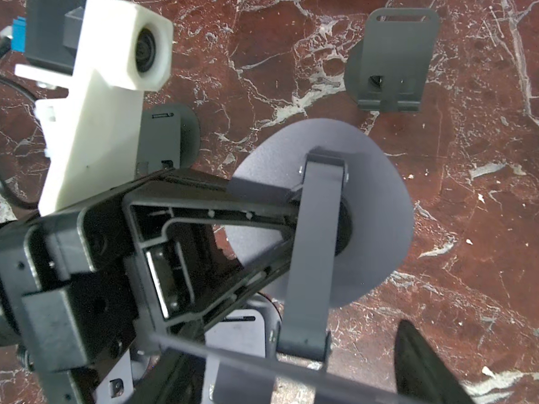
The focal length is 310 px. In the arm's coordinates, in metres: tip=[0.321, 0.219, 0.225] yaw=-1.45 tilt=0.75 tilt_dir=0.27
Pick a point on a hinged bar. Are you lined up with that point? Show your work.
Hinged bar: pixel (313, 251)
Where the gripper would land if lowered vertically: (302, 329)
Gap right in the image ≈ 0.004 m
Gap up in the image ≈ 0.024 m
Image right, in the arm's axes = (cos(yaw), sin(yaw)) = (cos(-1.45), sin(-1.45)) = (0.121, -0.993)
Image up, in the arm's axes = (-sin(yaw), cos(yaw)) = (0.993, 0.121)
Move = gap right * image right + gap up * image up = 0.004 * (0.121, -0.993) + 0.024 * (0.993, 0.121) = (0.024, -0.001) m
Target = tip + move = (0.321, 0.219) + (0.024, -0.001) = (0.345, 0.218) m
Distance to move = sqrt(0.024^2 + (-0.001)^2) = 0.024 m
Lined up (within 0.02 m)? 0.024 >= 0.02, so no
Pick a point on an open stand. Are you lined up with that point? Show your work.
Open stand: pixel (391, 61)
Where the gripper would land if lowered vertically: (302, 329)
Gap right in the image ≈ 0.062 m
Gap up in the image ≈ 0.176 m
Image right, in the arm's axes = (cos(yaw), sin(yaw)) = (cos(-1.45), sin(-1.45)) = (0.121, -0.993)
Image up, in the arm's axes = (-sin(yaw), cos(yaw)) = (0.993, 0.121)
Move = gap right * image right + gap up * image up = 0.062 * (0.121, -0.993) + 0.176 * (0.993, 0.121) = (0.182, -0.040) m
Target = tip + move = (0.321, 0.219) + (0.182, -0.040) = (0.503, 0.179) m
Distance to move = sqrt(0.182^2 + (-0.040)^2) = 0.186 m
Lined up (within 0.02 m)? 0.186 >= 0.02, so no
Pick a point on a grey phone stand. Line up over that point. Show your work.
Grey phone stand: pixel (379, 199)
Where the gripper would land if lowered vertically: (302, 329)
Gap right in the image ≈ 0.031 m
Gap up in the image ≈ 0.046 m
Image right, in the arm's axes = (cos(yaw), sin(yaw)) = (cos(-1.45), sin(-1.45)) = (0.121, -0.993)
Image up, in the arm's axes = (-sin(yaw), cos(yaw)) = (0.993, 0.121)
Move = gap right * image right + gap up * image up = 0.031 * (0.121, -0.993) + 0.046 * (0.993, 0.121) = (0.049, -0.025) m
Target = tip + move = (0.321, 0.219) + (0.049, -0.025) = (0.370, 0.194) m
Distance to move = sqrt(0.049^2 + (-0.025)^2) = 0.055 m
Lined up to begin with (within 0.02 m)? 0.055 >= 0.02, so no
